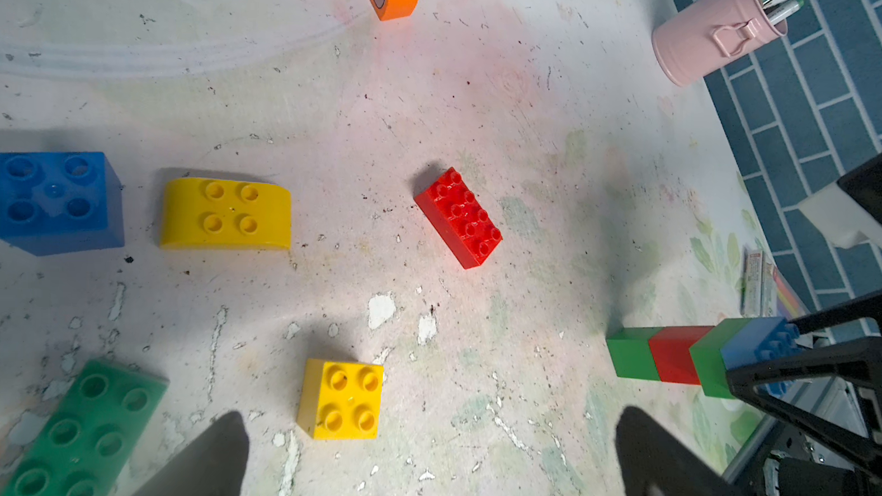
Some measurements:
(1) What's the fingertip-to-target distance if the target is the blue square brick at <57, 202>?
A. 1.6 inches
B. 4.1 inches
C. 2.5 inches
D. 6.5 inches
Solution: D
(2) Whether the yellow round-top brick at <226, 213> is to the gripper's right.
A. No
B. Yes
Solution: A
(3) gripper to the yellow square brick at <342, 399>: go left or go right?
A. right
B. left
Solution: B
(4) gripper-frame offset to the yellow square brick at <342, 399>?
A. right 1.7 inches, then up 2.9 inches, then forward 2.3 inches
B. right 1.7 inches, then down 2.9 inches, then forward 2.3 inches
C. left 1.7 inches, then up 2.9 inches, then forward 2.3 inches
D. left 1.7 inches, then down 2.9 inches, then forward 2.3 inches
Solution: D
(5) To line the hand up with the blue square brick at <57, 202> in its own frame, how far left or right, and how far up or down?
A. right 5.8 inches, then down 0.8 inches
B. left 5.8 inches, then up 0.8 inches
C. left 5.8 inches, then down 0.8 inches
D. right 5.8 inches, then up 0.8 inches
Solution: B
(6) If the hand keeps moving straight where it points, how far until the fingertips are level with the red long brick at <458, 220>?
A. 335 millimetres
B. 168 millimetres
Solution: B
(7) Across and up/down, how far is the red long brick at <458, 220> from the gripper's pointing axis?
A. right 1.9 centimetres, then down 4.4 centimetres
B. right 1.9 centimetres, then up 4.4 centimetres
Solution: A
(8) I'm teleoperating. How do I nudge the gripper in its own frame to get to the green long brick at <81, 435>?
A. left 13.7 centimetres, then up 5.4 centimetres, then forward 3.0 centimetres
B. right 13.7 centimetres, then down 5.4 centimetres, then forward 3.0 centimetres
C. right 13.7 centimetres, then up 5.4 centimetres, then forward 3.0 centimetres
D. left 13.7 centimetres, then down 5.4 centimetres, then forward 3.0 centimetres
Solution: D
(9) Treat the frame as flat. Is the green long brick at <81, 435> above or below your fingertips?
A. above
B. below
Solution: B
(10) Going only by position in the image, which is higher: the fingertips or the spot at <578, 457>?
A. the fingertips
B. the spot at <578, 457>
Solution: A
